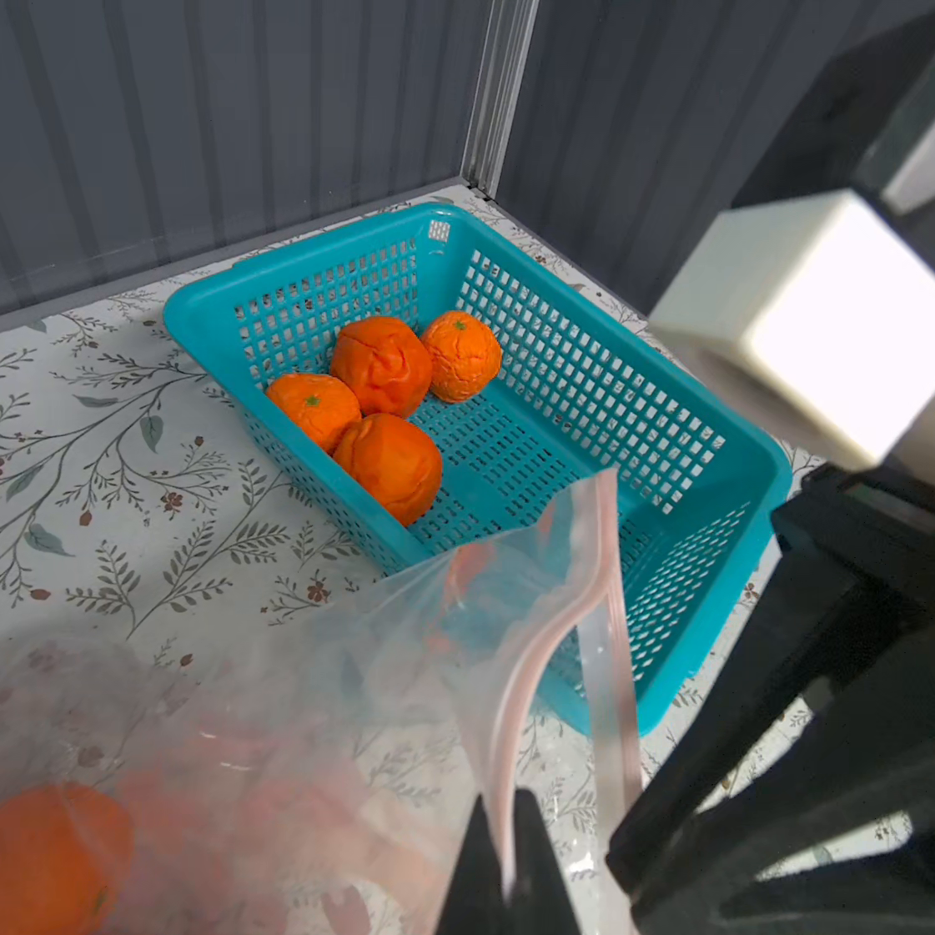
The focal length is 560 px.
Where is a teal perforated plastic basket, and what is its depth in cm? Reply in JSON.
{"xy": [309, 251], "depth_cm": 39.0}
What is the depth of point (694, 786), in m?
0.12
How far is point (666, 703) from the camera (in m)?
0.27
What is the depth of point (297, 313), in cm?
40.2
